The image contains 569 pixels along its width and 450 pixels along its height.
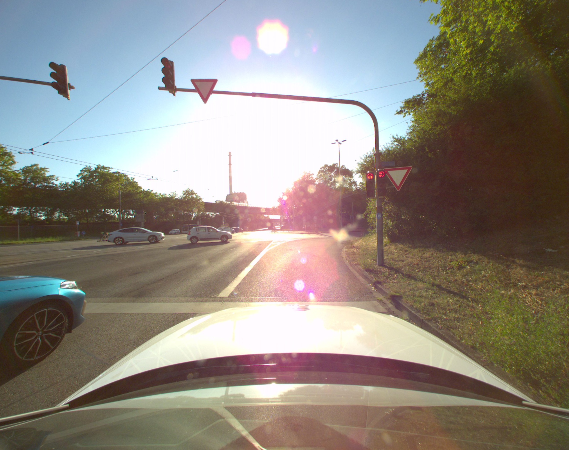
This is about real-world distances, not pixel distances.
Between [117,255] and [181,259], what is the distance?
5060mm

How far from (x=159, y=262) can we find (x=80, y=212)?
63.5 m

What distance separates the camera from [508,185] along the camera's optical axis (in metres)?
6.42

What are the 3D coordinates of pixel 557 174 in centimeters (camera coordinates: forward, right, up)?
(583, 736, 133)

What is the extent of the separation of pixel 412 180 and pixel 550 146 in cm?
352

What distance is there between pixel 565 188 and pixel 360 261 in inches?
222

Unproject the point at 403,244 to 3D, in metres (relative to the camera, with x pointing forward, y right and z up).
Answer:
(9.28, 5.00, -0.88)

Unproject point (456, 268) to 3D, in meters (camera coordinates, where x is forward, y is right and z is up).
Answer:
(5.41, 4.27, -1.12)

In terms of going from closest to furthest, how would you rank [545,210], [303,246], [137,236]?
[545,210]
[303,246]
[137,236]

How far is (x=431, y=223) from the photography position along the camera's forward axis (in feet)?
26.2

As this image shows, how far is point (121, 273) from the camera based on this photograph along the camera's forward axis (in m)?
7.12

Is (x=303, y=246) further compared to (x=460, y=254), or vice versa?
(x=303, y=246)

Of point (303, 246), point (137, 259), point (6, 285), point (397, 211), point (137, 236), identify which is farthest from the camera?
point (137, 236)

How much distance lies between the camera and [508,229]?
20.0 feet

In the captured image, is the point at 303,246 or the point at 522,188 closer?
the point at 522,188

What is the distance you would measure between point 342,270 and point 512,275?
12.8ft

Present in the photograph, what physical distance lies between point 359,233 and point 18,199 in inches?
2872

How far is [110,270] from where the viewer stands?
7.64 m

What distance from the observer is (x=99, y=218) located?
55.3m

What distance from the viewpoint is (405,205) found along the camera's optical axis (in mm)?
9292

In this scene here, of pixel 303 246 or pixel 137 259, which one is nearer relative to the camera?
pixel 137 259

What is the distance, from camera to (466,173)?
23.1ft

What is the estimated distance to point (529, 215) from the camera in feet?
20.2
